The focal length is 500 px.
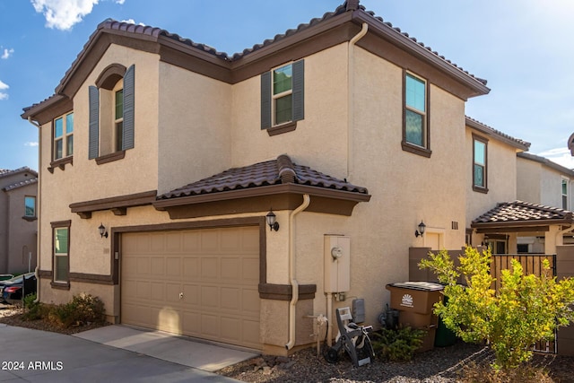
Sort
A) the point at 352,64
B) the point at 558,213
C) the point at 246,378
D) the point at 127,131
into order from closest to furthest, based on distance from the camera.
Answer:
the point at 246,378 < the point at 352,64 < the point at 127,131 < the point at 558,213

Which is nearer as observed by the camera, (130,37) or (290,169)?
(290,169)

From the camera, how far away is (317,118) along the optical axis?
9.96 m

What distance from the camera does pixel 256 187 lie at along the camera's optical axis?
8.45 m

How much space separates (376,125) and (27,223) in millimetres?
24075

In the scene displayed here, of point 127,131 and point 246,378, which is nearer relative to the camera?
point 246,378

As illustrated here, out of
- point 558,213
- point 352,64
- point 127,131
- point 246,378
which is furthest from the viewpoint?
point 558,213

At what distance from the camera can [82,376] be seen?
7859 millimetres

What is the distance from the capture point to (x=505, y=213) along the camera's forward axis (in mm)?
15438

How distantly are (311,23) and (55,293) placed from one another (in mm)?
10538

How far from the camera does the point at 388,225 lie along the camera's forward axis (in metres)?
10.4

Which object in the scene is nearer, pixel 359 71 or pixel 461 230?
pixel 359 71

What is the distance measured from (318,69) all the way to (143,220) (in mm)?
5177

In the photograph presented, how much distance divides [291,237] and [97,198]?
6223mm

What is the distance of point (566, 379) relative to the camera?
22.7ft

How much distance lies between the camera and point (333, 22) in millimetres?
9484

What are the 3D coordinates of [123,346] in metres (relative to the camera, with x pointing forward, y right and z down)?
(9.92, -3.22, 3.05)

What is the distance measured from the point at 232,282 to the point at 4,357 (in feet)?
14.3

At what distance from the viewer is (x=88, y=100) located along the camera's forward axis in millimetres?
12734

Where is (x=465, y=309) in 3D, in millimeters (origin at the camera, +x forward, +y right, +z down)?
(6523, 2315, 1531)

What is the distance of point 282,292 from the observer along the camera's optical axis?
8.38 meters

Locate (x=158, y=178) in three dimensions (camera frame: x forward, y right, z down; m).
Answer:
(10.47, -2.67, -0.26)

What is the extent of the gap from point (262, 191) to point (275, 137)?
107 inches
